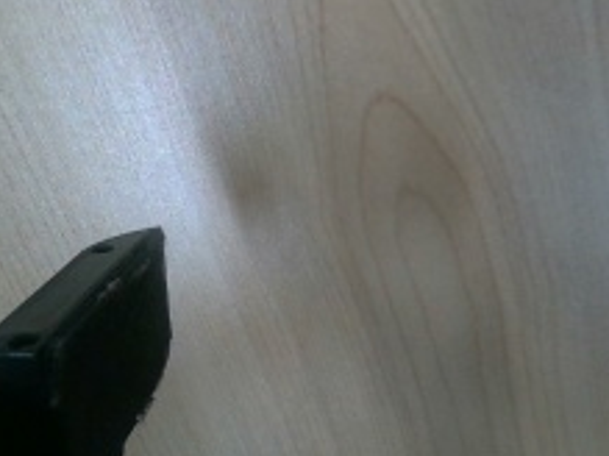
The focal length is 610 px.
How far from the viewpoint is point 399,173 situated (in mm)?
130

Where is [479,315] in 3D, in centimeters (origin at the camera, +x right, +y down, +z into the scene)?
(4.1, 2.0, 13.9)

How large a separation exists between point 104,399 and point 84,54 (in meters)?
0.08

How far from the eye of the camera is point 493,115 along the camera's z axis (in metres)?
0.12

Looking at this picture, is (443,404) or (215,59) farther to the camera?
(443,404)

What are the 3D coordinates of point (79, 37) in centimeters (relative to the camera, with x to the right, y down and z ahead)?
(-4.6, -3.9, 12.6)

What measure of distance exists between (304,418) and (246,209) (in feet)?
0.18

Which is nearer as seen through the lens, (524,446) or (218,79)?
(218,79)

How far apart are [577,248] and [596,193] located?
13 mm

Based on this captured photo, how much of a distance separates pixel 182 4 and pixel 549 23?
2.91 inches

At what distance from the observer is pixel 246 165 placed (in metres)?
0.13

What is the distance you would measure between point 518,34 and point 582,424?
0.312 ft

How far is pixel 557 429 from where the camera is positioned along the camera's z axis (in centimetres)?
14.6

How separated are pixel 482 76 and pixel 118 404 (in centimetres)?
9.3

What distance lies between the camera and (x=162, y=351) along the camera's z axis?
0.10 meters

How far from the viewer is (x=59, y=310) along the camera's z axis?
0.07m

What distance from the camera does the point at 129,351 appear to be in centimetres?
8.5

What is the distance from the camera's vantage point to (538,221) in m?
0.13

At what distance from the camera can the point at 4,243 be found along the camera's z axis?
139 mm

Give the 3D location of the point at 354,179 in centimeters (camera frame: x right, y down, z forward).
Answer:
(1.1, -1.1, 13.1)
